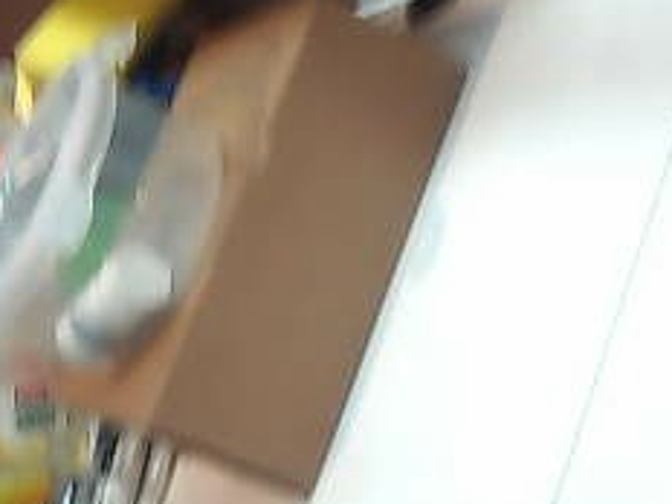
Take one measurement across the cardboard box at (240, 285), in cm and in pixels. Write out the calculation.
Real size ≈ 22.7 cm
Endpoints: (179, 445), (347, 7)
Apparent size = √((347 − 179)² + (445 − 7)²) = 469 px
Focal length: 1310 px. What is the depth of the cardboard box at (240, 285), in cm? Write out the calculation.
Distance from the camera = focal length × real size / apparent size = 1310 × 22.7 / 469 = 63.4 cm
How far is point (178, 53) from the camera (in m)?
0.816
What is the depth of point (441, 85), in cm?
66.4
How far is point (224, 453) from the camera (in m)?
0.608
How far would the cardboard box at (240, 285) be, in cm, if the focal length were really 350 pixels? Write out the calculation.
Distance from the camera = focal length × real size / apparent size = 350 × 22.7 / 469 = 16.9 cm
